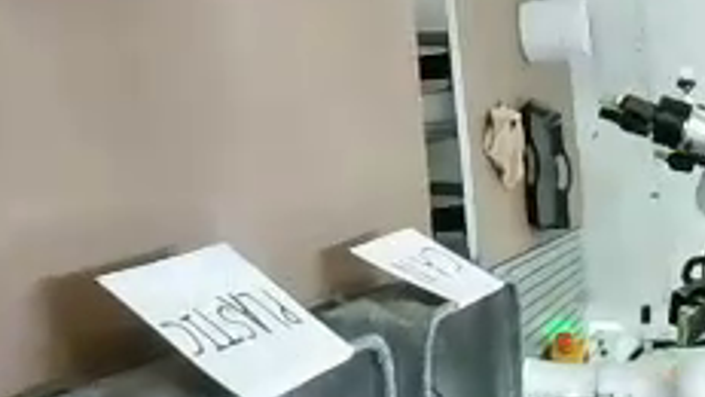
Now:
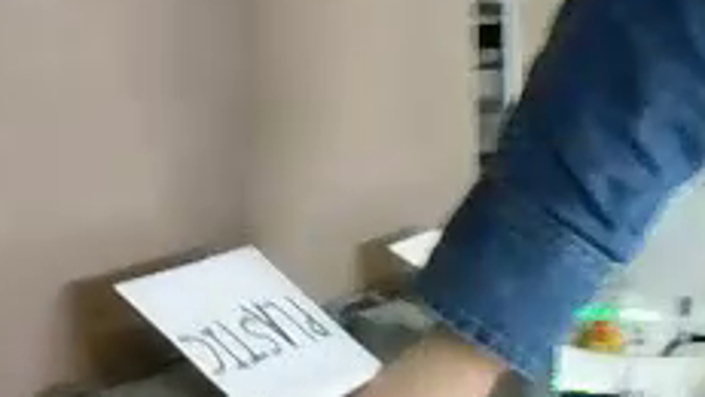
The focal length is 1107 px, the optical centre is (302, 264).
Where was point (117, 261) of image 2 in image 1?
[93, 259]
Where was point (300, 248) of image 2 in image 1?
[266, 251]
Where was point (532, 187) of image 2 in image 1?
moved
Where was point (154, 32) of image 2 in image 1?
[109, 44]
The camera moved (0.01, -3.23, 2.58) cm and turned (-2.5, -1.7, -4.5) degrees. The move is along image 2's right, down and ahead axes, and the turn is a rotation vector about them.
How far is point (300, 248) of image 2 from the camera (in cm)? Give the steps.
Match in image 1: (266, 251)
Lens distortion: small
Without the rotation = (266, 251) rotated by (2.5, 1.7, 4.5) degrees = (302, 201)
Disparity in y = 201 - 248 = -47 px
Pixels from centre = 201 - 264 = -63 px
Depth = (focal length · move down - pixels from centre · move ahead) / disparity = (1107 · (-3.23) - (-63) · 2.58) / (-47) = (-3575.61 - (-162.54)) / (-47) = -3413.07 / (-47) = 72.6 cm
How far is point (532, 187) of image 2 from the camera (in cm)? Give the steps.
Match in image 1: it moved, so can't triangulate
Depth by eye ≈ 48.9 cm
